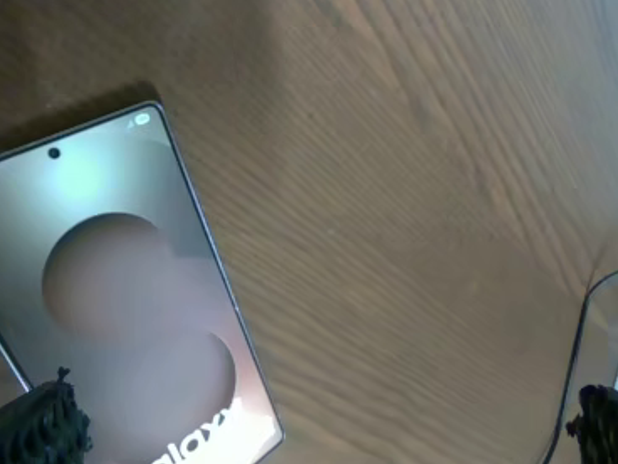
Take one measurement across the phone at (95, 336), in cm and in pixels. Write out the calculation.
Physical size ≈ 7.8 cm
Edge pixels: (13, 368), (229, 285)
Size in pixels = √((229 - 13)² + (368 - 285)²) = 231 px
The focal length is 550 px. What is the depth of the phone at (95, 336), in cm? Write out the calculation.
Distance from the camera = focal length × physical size / size in pixels = 550 × 7.8 / 231 = 18.6 cm
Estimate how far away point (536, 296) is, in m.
0.444
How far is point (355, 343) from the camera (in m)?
0.292
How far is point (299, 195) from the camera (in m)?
0.251
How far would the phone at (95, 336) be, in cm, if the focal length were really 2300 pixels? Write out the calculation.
Distance from the camera = focal length × physical size / size in pixels = 2300 × 7.8 / 231 = 77.7 cm
